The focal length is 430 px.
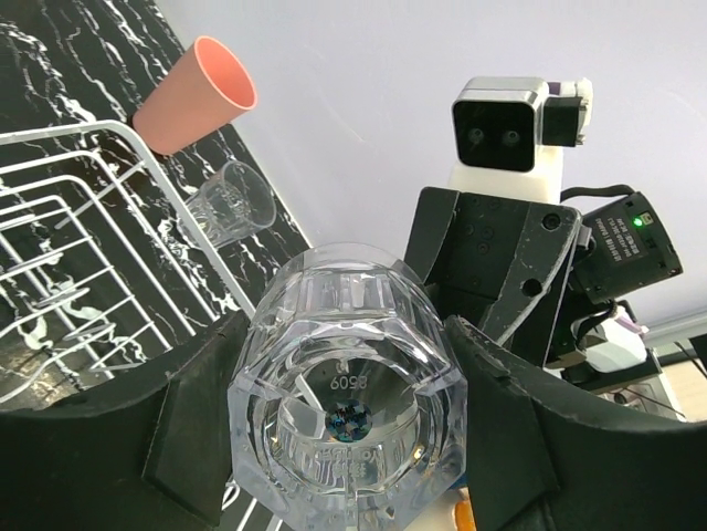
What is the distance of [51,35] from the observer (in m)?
0.45

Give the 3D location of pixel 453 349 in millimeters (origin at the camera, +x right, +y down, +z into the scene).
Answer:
(29, 23, 127)

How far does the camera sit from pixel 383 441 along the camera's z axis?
0.12m

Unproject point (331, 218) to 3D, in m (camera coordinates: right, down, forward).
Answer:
(-0.042, -0.093, 0.790)

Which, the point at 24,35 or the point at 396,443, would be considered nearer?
the point at 396,443

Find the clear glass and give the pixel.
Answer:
[348,382]

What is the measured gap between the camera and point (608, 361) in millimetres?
474

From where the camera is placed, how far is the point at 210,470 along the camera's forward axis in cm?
10.0

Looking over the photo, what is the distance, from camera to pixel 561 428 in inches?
2.53

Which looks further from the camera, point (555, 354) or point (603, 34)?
point (603, 34)

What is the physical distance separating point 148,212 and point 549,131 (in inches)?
16.10

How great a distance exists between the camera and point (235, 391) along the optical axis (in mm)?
109

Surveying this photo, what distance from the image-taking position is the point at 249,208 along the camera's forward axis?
0.50 m

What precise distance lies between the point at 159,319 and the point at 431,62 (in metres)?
0.52

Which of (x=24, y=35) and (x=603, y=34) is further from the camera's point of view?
(x=603, y=34)

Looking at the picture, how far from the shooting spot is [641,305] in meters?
0.71

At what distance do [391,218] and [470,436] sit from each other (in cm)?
66.7

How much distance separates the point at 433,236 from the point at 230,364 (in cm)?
13.1
